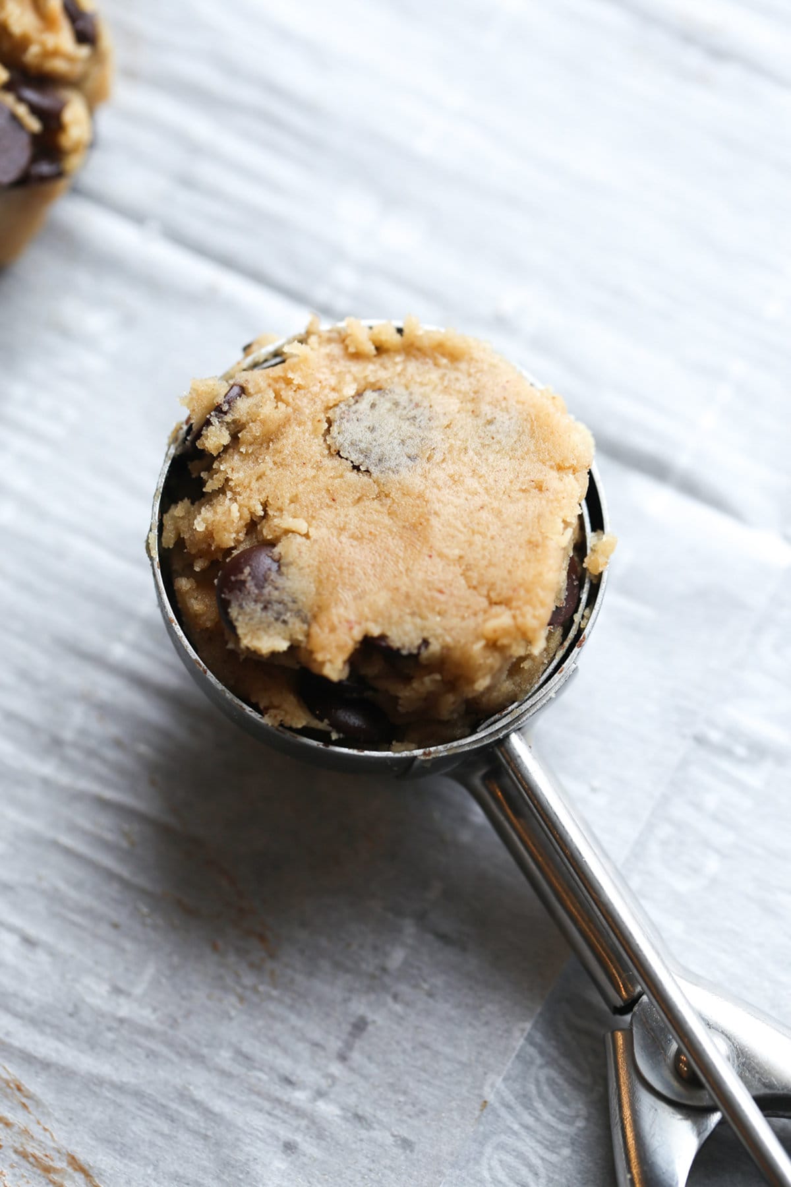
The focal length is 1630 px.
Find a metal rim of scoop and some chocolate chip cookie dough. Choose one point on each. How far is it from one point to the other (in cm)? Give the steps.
Metal rim of scoop: pixel (375, 756), depth ≈ 16.5 cm
Chocolate chip cookie dough: pixel (378, 532), depth ≈ 16.6 cm
Gap in the image plane ≈ 2.3 cm
Depth gap = 16.6 - 16.5 = 0.1 cm
Distance = √(gap in the image plane² + depth gap²) = √(2.3² + 0.1²) = 2.3 cm
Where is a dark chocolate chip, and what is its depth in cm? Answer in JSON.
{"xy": [246, 579], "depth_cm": 16.2}
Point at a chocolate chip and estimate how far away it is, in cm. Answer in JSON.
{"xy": [344, 709], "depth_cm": 16.4}
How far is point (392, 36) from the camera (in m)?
0.217
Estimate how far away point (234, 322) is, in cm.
20.9
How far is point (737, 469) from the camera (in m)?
0.206
